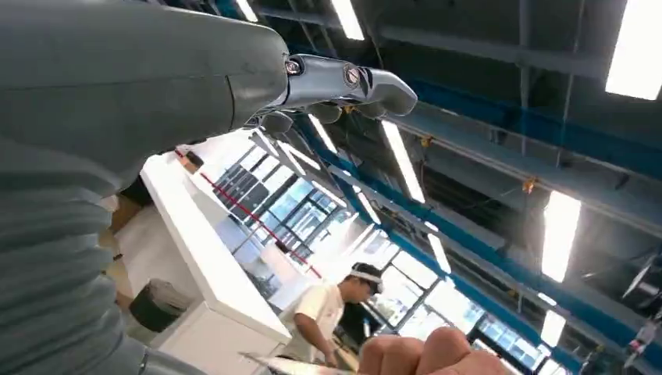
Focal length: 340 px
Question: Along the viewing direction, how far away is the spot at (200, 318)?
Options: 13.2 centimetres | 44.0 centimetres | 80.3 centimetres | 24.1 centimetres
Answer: 44.0 centimetres

